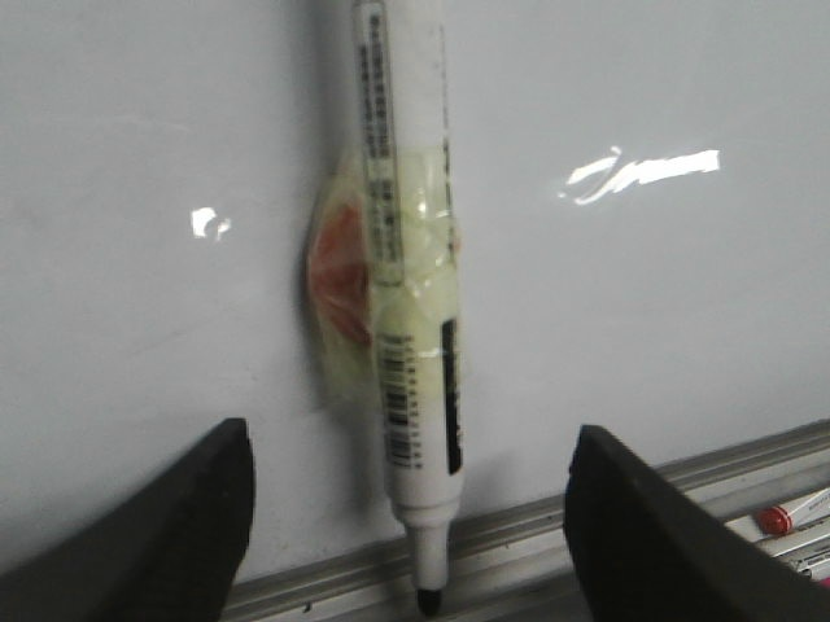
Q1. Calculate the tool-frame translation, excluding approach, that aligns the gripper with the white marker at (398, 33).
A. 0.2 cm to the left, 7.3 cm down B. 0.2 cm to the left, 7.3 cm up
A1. B

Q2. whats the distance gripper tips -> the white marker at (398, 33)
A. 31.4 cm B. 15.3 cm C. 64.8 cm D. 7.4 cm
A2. D

